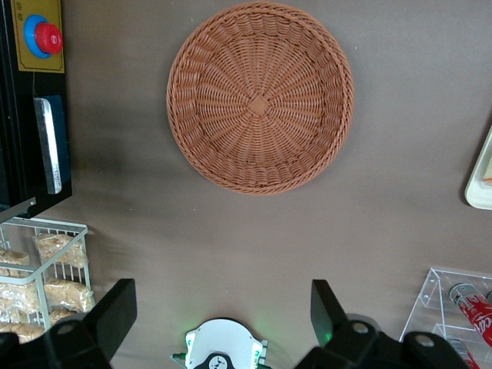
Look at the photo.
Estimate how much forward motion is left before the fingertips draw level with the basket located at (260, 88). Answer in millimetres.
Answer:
363mm
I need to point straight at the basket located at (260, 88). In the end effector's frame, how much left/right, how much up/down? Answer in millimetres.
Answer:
right 34mm; up 162mm
